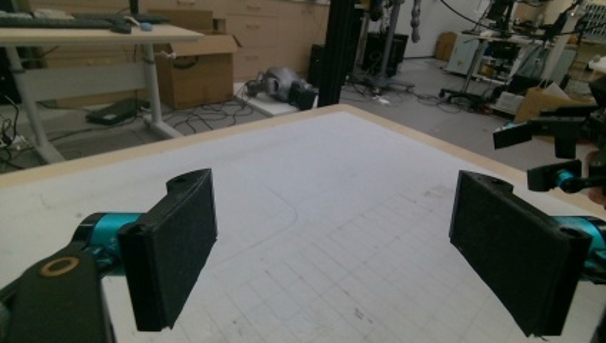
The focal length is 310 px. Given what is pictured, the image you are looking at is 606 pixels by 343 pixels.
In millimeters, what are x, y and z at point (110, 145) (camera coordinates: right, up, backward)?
(-1102, 152, -1765)

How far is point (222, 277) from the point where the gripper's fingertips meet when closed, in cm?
18.6

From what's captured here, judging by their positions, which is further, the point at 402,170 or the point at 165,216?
the point at 402,170

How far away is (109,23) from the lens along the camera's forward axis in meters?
1.365

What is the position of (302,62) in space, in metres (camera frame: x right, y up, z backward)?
(-0.012, 1.199, -3.396)

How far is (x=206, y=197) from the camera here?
9.0 centimetres

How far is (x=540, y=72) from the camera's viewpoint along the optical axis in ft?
10.537

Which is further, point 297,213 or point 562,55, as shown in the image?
point 562,55

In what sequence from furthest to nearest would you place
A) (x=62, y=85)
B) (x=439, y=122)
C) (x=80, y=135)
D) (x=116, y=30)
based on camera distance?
(x=439, y=122) → (x=80, y=135) → (x=62, y=85) → (x=116, y=30)

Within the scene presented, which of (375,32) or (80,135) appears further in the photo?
(375,32)

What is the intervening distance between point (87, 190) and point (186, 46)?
2.098 m

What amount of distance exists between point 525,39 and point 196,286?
421.4 centimetres

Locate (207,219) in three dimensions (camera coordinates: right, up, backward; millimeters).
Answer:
(-28, -14, -91)

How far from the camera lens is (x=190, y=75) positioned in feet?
7.580

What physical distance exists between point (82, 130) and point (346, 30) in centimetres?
166.4

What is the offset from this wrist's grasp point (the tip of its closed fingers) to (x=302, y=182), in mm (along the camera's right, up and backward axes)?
(-11, -6, -295)

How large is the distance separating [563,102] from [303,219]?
10.039ft

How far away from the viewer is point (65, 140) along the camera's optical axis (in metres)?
1.751

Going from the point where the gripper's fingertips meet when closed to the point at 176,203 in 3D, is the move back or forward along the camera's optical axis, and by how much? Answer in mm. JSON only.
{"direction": "back", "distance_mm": 39}

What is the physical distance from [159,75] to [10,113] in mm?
906

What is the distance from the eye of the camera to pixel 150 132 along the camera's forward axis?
6.449 ft

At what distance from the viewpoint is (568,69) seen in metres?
3.193

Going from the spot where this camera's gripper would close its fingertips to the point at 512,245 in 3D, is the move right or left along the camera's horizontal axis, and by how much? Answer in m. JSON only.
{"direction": "right", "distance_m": 0.040}

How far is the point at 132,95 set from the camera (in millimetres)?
2260

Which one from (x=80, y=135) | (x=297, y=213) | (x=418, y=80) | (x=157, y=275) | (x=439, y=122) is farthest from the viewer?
(x=418, y=80)

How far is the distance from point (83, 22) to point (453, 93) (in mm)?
3291

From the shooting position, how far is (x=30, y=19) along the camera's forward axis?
122.5cm
